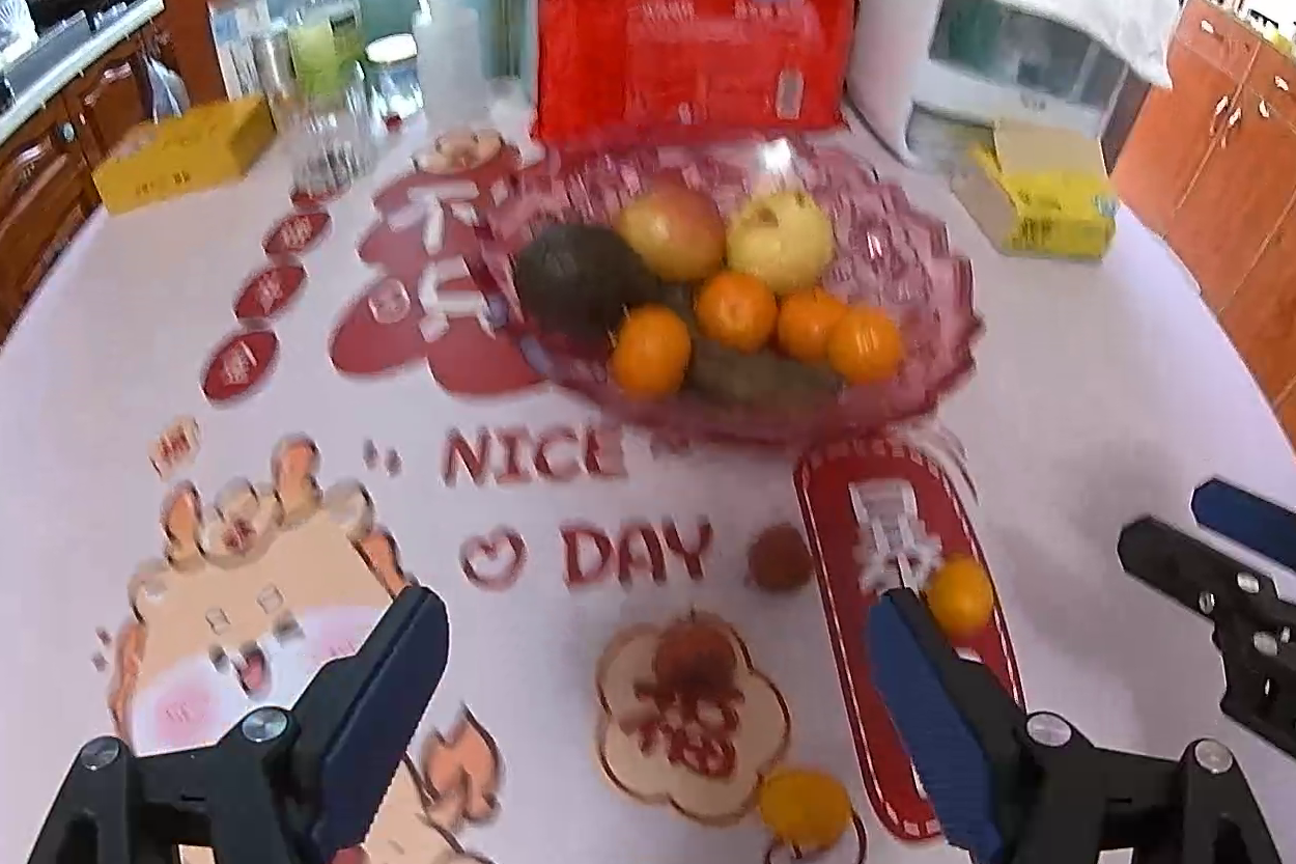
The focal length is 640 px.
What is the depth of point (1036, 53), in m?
0.421
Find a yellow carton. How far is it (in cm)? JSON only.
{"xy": [200, 149], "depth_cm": 43.0}
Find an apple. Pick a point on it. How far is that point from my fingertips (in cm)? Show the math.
Where the fingertips would meet: at (647, 596), depth: about 13.1 cm
Apple: at (783, 233), depth: about 34.3 cm
Forward = object depth - fingertip depth = 34.3 - 13.1 = 21.2 cm
Right of the fingertips: about 7.6 cm
Down from the fingertips: about -14.5 cm
Straight-line distance = sqrt(forward^2 + right^2 + down^2) = sqrt(21.2^2 + 7.6^2 + (-14.5)^2) = 26.8 cm
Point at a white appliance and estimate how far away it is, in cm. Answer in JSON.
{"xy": [1070, 19], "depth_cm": 35.5}
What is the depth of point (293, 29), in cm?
43.0
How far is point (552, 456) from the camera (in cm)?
31.6
